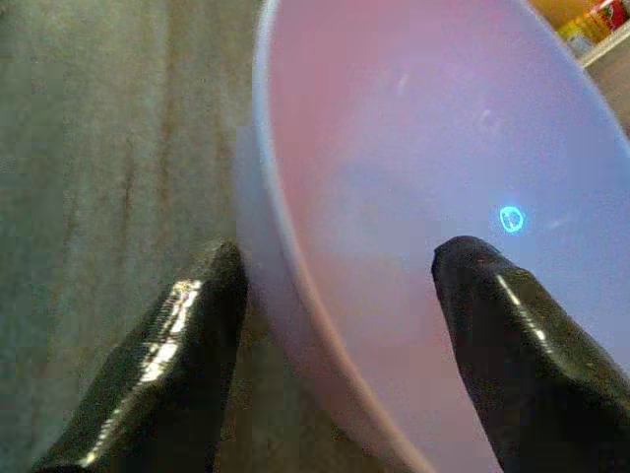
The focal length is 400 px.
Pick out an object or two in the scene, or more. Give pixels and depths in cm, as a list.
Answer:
- bowl (413,196): 15.6 cm

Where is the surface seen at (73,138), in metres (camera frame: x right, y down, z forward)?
(-0.061, -0.024, 0.101)

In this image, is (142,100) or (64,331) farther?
(142,100)

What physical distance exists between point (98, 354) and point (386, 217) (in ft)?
0.33

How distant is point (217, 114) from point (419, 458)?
107mm

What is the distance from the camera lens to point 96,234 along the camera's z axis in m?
0.09

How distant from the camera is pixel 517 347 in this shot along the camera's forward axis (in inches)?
2.58

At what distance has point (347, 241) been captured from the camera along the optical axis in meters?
0.13

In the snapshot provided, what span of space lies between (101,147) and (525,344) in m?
0.11

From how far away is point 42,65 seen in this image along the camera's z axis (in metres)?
0.10

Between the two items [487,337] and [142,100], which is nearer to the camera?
[487,337]

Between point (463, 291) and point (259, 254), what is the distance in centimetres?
4.4

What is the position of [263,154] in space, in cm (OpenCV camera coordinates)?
(-0.9, -1.4, 7.0)

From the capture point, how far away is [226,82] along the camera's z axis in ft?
0.44

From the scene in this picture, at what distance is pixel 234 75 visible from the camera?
0.14 meters

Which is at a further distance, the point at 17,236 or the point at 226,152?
the point at 226,152

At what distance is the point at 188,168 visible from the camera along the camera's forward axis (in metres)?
0.11

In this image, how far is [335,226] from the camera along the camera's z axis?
133 millimetres
